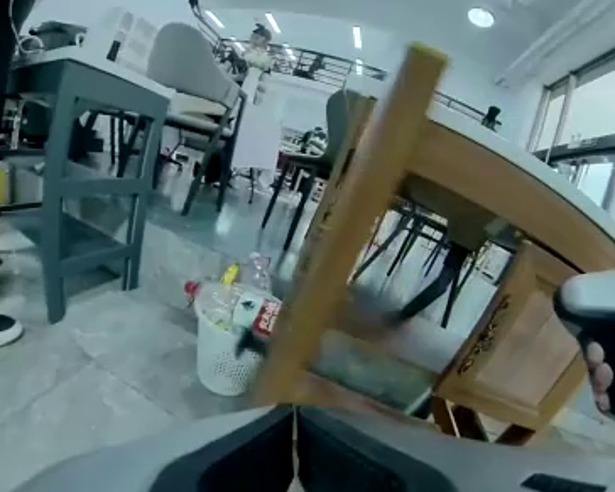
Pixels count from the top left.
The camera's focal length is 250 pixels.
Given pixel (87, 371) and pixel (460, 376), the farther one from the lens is pixel (87, 371).
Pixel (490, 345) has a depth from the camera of 334 mm.
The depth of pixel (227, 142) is 1265 mm.
